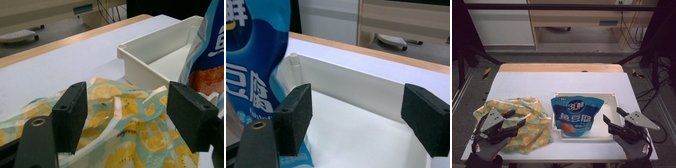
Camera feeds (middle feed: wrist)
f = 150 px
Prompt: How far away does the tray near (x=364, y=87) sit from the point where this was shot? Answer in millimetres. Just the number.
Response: 291

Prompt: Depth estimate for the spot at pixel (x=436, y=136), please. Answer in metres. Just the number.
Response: 0.069

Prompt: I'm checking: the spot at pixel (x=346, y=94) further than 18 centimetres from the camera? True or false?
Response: True

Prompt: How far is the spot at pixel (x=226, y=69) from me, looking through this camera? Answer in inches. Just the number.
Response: 6.1

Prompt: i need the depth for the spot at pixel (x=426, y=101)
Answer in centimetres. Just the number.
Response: 7.6

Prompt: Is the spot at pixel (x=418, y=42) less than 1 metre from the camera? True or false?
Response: False

